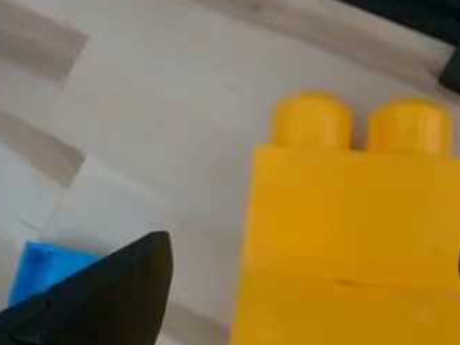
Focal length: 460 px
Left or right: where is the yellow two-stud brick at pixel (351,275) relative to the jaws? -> Right.
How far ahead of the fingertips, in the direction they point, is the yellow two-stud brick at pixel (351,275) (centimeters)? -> 1.9 cm.
